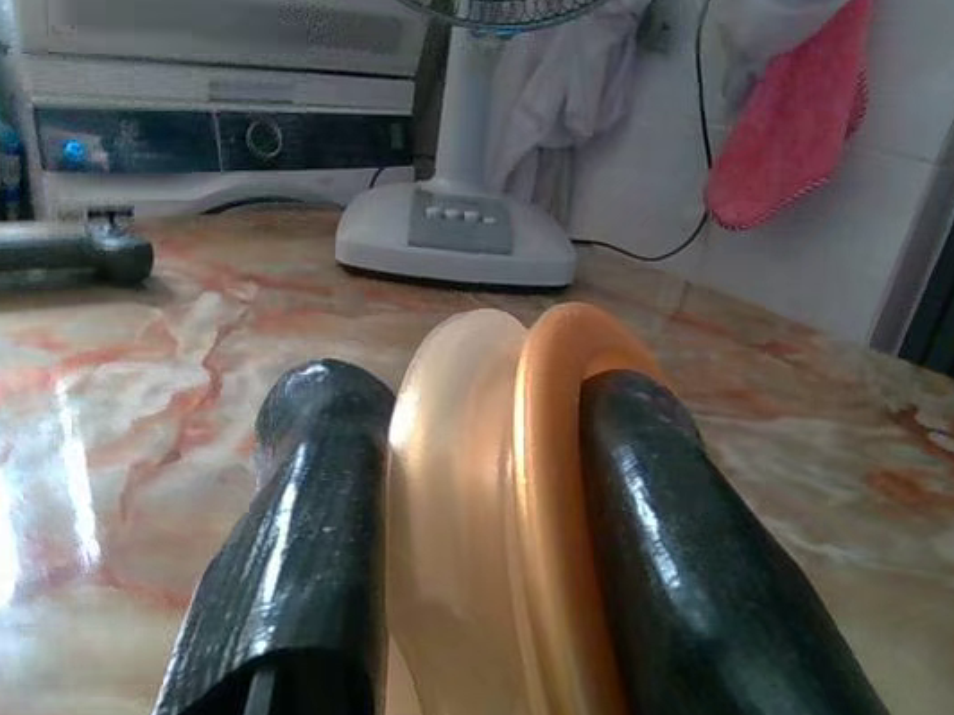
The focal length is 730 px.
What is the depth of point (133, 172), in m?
0.89
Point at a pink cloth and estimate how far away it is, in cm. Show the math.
Position in the image: (782, 153)
Edge pixels: (761, 81), (852, 131)
Span in the image = √((852 - 761)² + (131 - 81)²) = 104 px
Actual span ≈ 10.8 cm
Depth = focal length · actual span / span in the image = 730 · 10.8 / 104 = 75.8 cm
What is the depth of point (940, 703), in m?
0.28
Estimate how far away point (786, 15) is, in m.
0.74
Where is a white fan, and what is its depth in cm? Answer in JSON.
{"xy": [447, 230], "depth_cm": 67.7}
